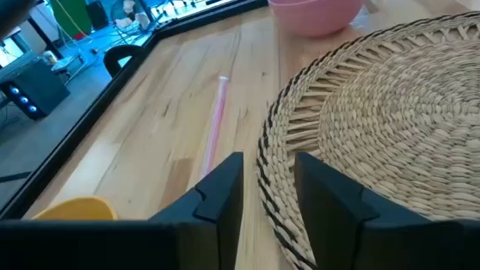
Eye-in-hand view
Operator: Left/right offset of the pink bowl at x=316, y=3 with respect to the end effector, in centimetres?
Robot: 9cm to the right.
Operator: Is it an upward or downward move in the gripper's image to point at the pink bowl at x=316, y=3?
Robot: Up.
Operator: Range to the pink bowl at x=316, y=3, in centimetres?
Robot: 39cm.
